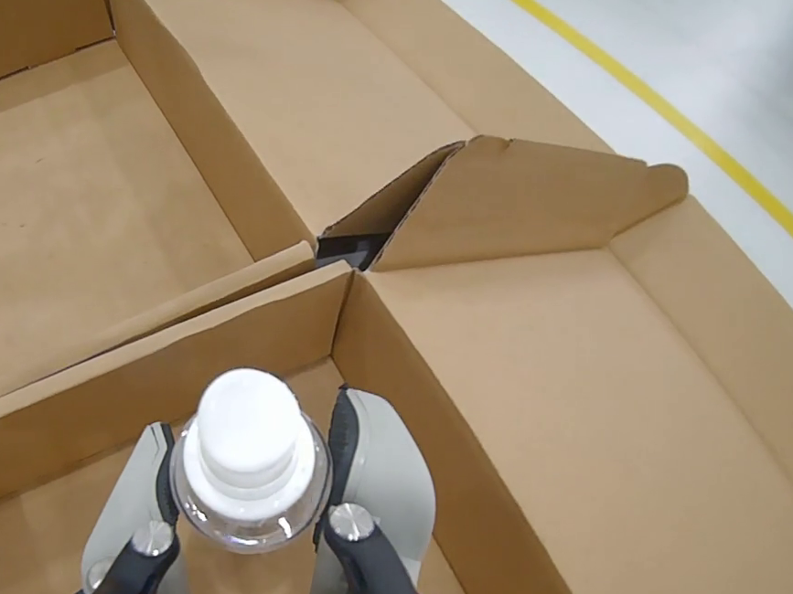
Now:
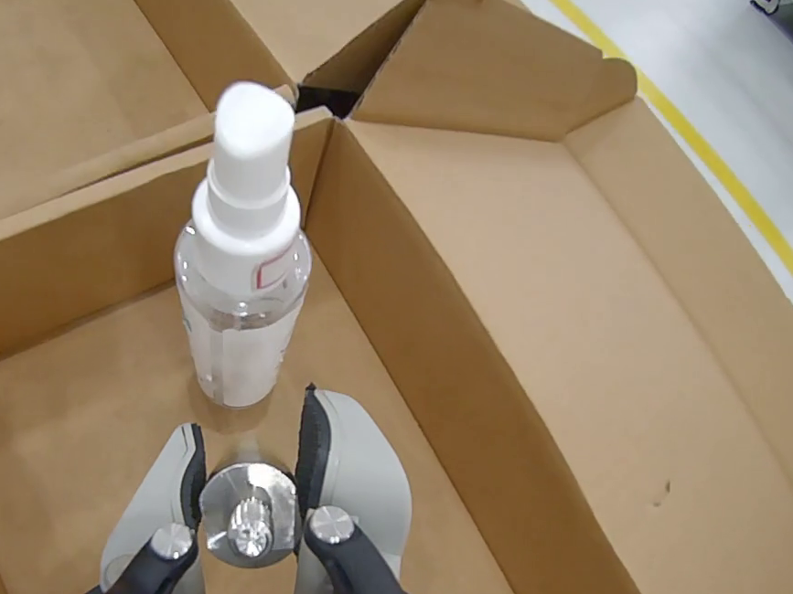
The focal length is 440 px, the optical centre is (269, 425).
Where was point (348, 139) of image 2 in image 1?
[367, 292]
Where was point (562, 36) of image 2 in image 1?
[598, 159]
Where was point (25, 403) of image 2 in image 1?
[54, 532]
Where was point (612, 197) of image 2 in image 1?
[664, 303]
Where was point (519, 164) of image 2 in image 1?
[557, 284]
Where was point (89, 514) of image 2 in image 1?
out of view
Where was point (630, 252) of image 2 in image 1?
[686, 364]
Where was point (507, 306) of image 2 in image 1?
[538, 466]
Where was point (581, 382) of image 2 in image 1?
[625, 548]
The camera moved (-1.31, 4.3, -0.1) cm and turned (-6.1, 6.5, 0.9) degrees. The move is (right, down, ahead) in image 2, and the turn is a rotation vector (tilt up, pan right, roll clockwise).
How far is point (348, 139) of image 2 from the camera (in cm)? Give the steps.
In image 1: (367, 292)
Lens distortion: too large to triangulate
Estimated depth ≈ 17.7 cm
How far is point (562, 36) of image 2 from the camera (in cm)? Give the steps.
In image 1: (598, 159)
Lens distortion: too large to triangulate
Estimated depth ≈ 19.7 cm
